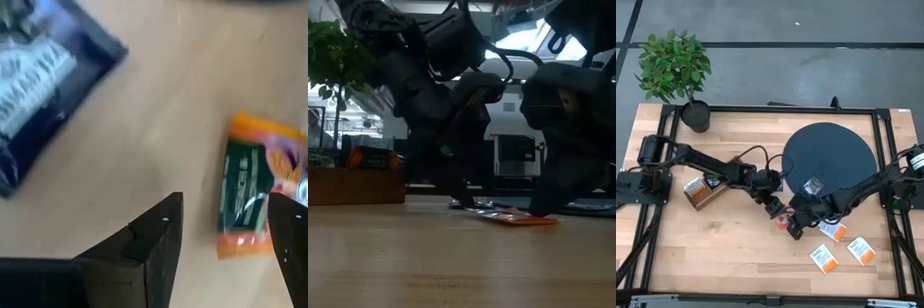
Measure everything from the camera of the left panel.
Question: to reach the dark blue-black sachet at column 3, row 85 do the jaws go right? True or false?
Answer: false

